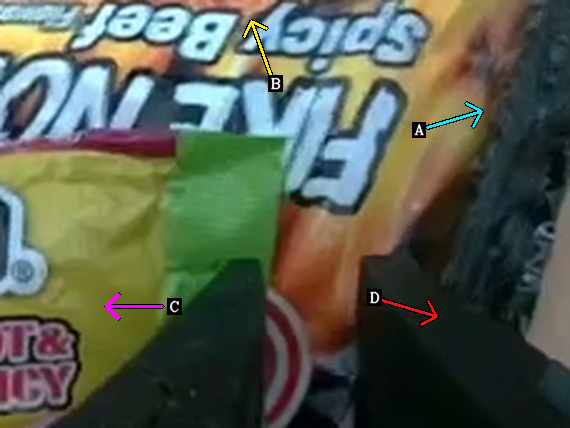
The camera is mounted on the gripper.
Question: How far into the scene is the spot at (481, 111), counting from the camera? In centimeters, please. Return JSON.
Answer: {"value_cm": 10.6}

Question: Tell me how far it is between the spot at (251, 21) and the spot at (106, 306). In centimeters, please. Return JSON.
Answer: {"value_cm": 4.5}

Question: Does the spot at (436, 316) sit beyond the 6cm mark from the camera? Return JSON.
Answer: {"value": true}

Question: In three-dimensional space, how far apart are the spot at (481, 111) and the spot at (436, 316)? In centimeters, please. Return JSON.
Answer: {"value_cm": 3.2}

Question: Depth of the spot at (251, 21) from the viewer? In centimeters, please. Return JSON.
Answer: {"value_cm": 11.5}

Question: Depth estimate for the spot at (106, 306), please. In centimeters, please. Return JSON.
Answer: {"value_cm": 10.2}

